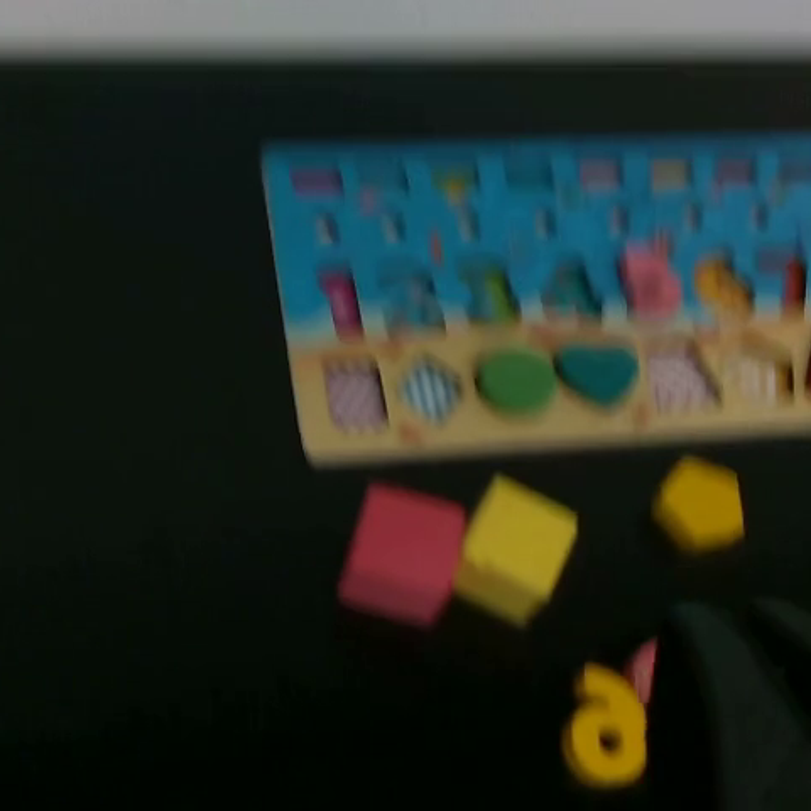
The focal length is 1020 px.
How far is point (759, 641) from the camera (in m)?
0.101
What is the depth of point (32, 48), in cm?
56.2
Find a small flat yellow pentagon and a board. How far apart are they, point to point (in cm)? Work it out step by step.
Small flat yellow pentagon: pixel (698, 504), depth ≈ 44.4 cm
Board: pixel (310, 423), depth ≈ 46.1 cm
Offset across the image ≈ 17.1 cm
Depth offset = 46.1 - 44.4 = 1.7 cm
Distance = sqrt(offset across the image^2 + depth offset^2) = sqrt(17.1^2 + 1.7^2) = 17.2 cm
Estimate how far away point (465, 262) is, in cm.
53.1
